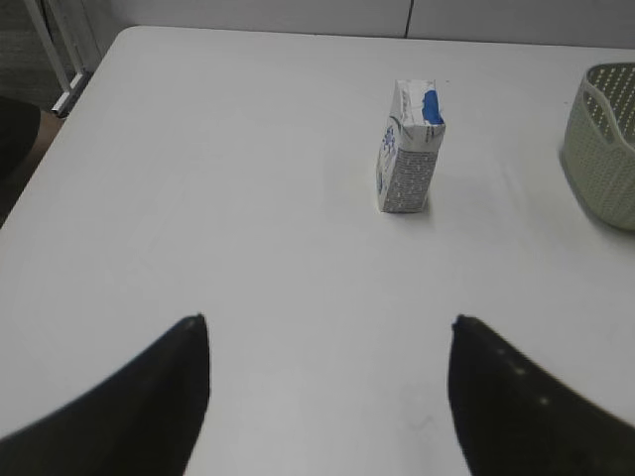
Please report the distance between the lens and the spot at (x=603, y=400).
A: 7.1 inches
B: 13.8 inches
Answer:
B
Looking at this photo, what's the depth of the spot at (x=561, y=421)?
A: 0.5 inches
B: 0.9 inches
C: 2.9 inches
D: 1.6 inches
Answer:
C
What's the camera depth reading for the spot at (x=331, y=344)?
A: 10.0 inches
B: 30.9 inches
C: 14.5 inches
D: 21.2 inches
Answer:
C
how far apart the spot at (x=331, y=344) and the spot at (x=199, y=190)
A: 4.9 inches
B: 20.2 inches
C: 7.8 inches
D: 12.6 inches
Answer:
C
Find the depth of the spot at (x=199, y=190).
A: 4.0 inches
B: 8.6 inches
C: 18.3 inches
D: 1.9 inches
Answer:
C
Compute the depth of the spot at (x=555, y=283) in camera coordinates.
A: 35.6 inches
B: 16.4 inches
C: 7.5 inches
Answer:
B
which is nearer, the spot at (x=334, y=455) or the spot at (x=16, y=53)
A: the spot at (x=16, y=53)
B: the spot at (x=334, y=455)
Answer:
B
